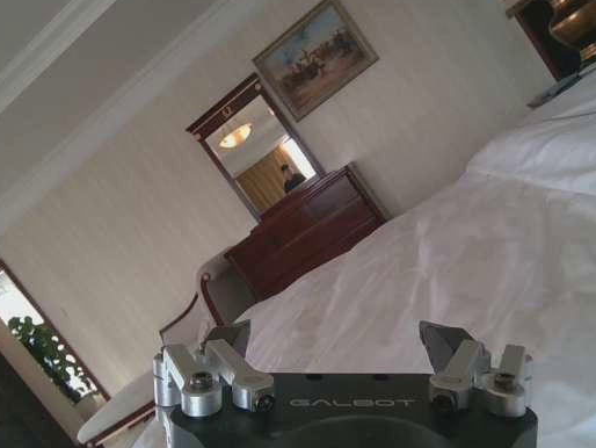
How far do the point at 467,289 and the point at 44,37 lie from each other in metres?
2.998

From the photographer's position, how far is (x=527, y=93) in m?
3.255

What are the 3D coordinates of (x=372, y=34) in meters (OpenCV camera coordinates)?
(0.565, -1.425, 3.400)

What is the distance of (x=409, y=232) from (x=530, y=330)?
823 millimetres

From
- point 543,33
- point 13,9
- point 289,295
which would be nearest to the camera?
point 289,295

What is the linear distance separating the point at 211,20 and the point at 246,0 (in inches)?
12.23

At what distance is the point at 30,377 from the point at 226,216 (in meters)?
2.907

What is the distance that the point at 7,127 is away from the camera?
10.484ft

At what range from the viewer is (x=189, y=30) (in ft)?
11.727

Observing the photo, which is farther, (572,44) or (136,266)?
(136,266)

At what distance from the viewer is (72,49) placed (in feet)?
9.505

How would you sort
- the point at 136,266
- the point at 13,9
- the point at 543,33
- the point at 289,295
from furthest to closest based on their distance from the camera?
the point at 136,266 → the point at 543,33 → the point at 13,9 → the point at 289,295

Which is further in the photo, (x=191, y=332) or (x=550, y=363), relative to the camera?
(x=191, y=332)

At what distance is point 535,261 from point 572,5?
1936 millimetres

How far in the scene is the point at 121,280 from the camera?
13.691 ft

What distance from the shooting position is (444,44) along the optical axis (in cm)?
331.6

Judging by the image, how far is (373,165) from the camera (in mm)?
3566

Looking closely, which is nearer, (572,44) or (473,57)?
(572,44)

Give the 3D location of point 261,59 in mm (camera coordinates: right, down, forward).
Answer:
(-282, -1288, 3587)

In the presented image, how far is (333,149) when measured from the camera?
3.609 metres

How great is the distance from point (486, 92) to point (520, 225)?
2872 millimetres

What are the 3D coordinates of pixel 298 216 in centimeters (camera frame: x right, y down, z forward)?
(0.9, -5.4, 332.3)

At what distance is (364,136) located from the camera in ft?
11.624
